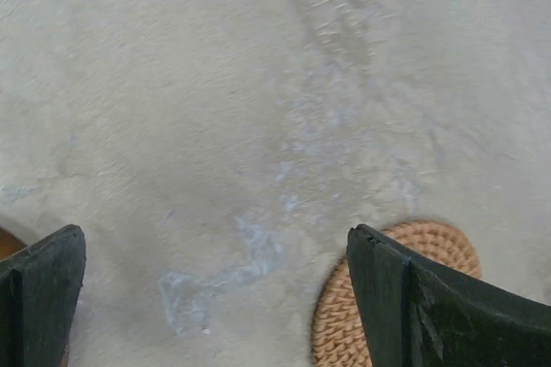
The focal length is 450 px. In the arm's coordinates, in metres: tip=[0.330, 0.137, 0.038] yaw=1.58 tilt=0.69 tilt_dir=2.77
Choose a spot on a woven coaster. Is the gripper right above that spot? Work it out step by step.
Woven coaster: pixel (432, 237)
Where the gripper would land: (194, 207)
Offset right in the picture ≈ 0.116 m
Offset up in the picture ≈ -0.025 m
Picture right, in the arm's axes = (cos(yaw), sin(yaw)) = (cos(1.58), sin(1.58)) = (-0.009, 1.000)
Picture up, in the arm's axes = (-sin(yaw), cos(yaw)) = (-1.000, -0.009)
Move = offset right × picture right + offset up × picture up = 0.116 × (-0.009, 1.000) + (-0.025) × (-1.000, -0.009) = (0.024, 0.116) m
Target = tip + move = (0.330, 0.137) + (0.024, 0.116) = (0.354, 0.253) m
Distance to move = √(0.024² + 0.116²) = 0.118 m
Lined up (within 0.02 m)? 0.118 ≥ 0.02, so no
